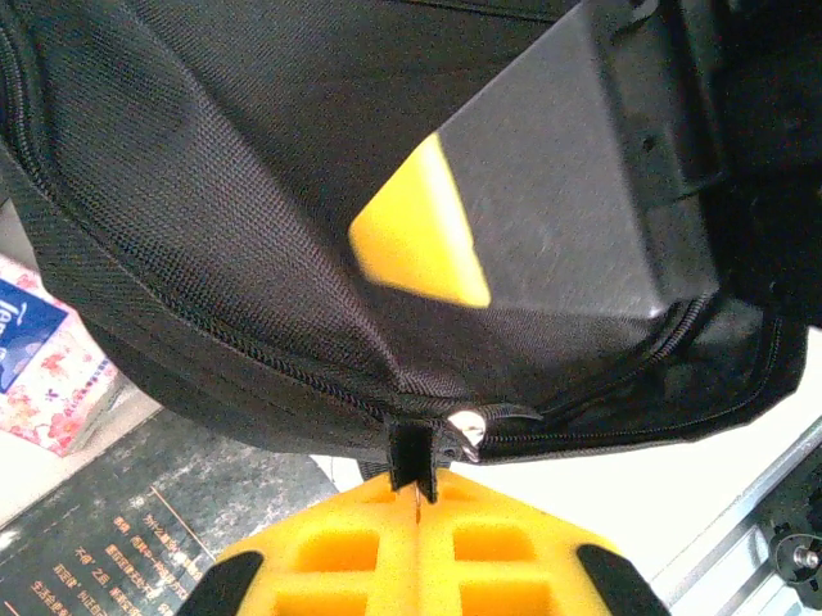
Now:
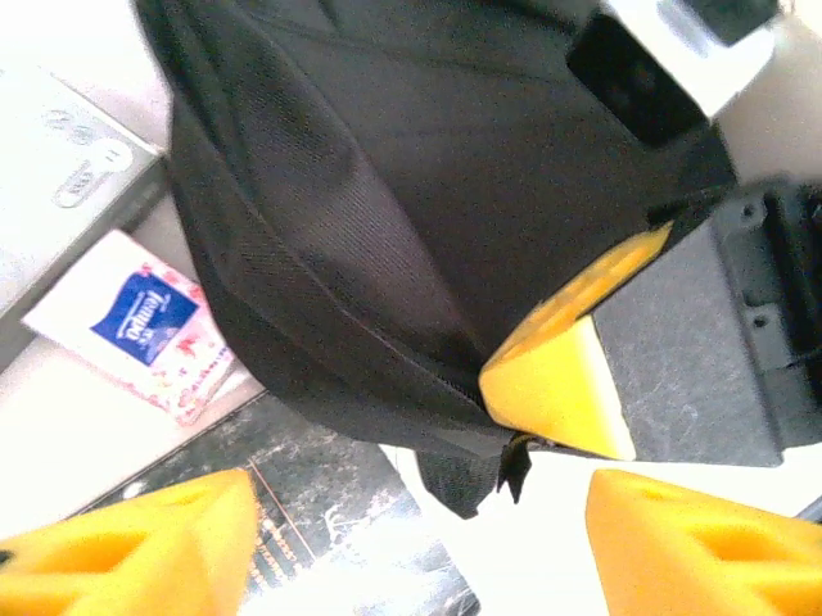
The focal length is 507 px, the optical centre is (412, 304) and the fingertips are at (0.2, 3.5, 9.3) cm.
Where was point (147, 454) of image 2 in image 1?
[19, 496]
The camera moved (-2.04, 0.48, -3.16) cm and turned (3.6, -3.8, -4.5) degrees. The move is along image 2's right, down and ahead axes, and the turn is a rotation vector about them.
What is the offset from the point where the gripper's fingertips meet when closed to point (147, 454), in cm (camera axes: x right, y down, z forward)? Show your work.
Match in image 1: (19, 496)
Lens distortion: small
Corrected for the turn = (19, 496) rotated by (-3.6, 3.8, 4.5) degrees = (48, 493)
Disparity in x = 48 - 147 = -99 px
Pixels from centre = 48 - 412 = -364 px
Depth = (focal length · move right - pixels from centre · move ahead) / disparity = (507 · (-2.04) - (-364) · (-3.16)) / (-99) = (-1034.28 - 1150.24) / (-99) = -2184.52 / (-99) = 22.1 cm
Right of the camera ≈ -11.8 cm
Down from the camera ≈ 6.6 cm
From the fingertips = (right, down, depth) - fingertips = (-11.8, 6.6, 22.1) - (0.2, 3.5, 9.3) = (-12.0, 3.1, 12.8) cm
If I closed now, would that point be between the fingertips? no
